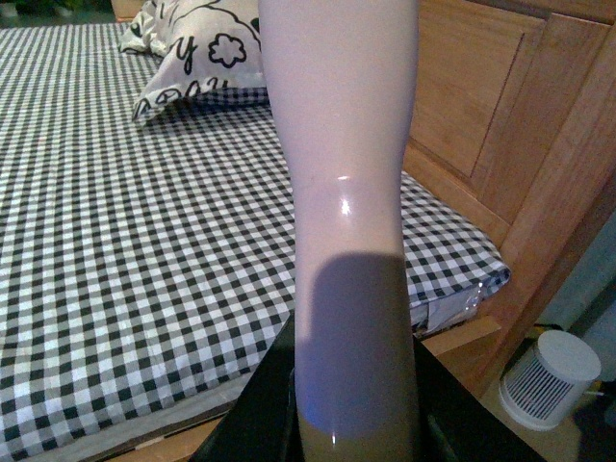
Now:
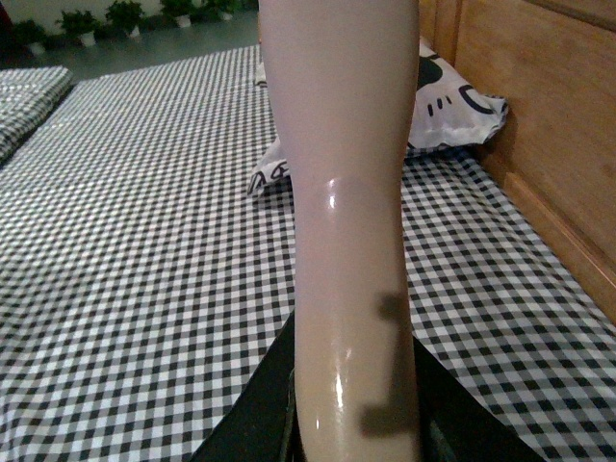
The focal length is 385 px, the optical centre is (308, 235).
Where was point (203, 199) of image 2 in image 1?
[80, 130]
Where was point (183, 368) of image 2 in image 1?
[89, 236]
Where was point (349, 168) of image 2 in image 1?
moved
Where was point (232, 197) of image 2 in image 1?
[114, 127]
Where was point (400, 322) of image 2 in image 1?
on the gripper
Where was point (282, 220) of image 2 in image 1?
[168, 140]
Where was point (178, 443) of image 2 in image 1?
[96, 281]
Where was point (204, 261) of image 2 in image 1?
[94, 169]
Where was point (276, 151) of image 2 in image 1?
[159, 81]
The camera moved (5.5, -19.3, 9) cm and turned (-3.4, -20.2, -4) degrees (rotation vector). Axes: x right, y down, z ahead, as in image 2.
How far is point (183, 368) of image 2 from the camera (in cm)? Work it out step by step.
Match in image 1: (89, 236)
Lens distortion: small
Corrected for the turn = (89, 236) rotated by (3.4, 20.2, 4) degrees = (245, 205)
Shift in y = 205 - 368 = -163 px
Pixels from centre = 205 - 235 = -30 px
Depth = (focal length * move down - pixels from centre * move ahead) / shift = (385 * (-19.3) - (-30) * 9) / (-163) = (-7430.5 - (-270)) / (-163) = -7160.5 / (-163) = 43.9 cm
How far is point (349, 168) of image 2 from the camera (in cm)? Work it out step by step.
Match in image 1: it moved, so can't triangulate
Depth by eye: about 7.8 cm
